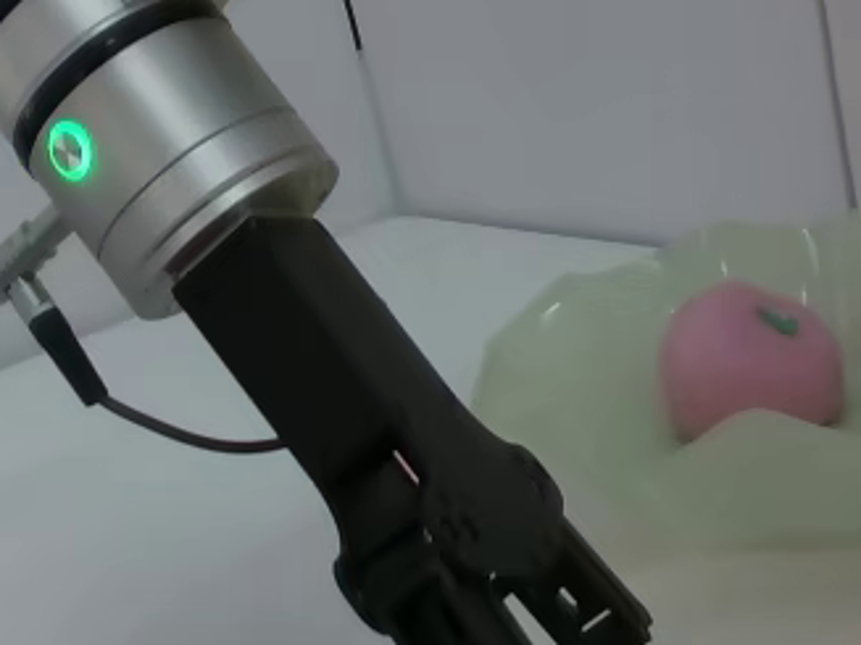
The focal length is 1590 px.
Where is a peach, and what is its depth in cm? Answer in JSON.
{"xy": [754, 359], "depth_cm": 54.9}
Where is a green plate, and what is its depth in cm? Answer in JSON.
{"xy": [577, 385], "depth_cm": 59.3}
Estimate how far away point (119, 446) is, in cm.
77.2
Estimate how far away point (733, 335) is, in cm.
55.4
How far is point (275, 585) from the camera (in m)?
0.575
